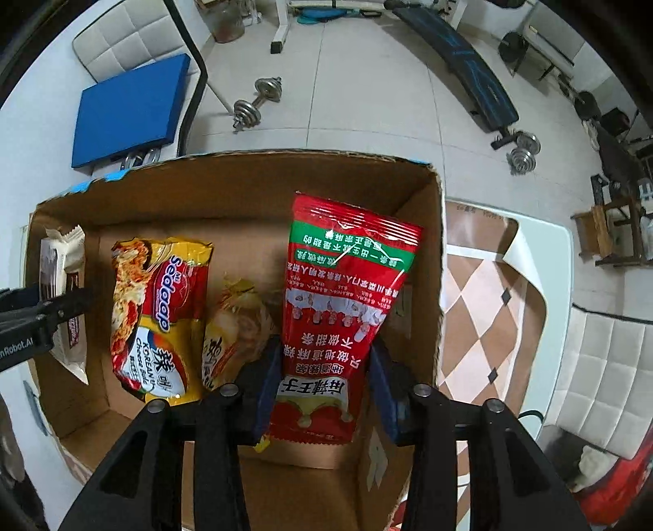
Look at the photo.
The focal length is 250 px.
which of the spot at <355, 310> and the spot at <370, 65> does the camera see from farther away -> The spot at <370, 65>
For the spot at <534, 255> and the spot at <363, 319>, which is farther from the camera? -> The spot at <534, 255>
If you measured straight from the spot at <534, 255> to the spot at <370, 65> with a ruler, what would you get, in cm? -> 128.5 cm
